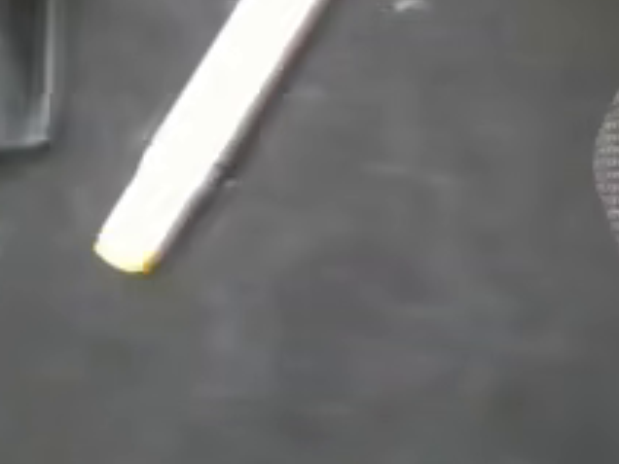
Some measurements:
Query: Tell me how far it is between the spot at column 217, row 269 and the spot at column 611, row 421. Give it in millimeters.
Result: 105 mm
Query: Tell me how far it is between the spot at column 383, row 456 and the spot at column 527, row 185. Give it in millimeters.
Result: 76 mm
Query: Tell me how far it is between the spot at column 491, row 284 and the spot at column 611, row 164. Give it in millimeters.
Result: 110 mm
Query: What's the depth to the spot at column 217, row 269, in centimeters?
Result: 26.5 cm
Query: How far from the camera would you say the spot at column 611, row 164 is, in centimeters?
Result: 13.4 cm
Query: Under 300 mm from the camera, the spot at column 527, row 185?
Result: Yes
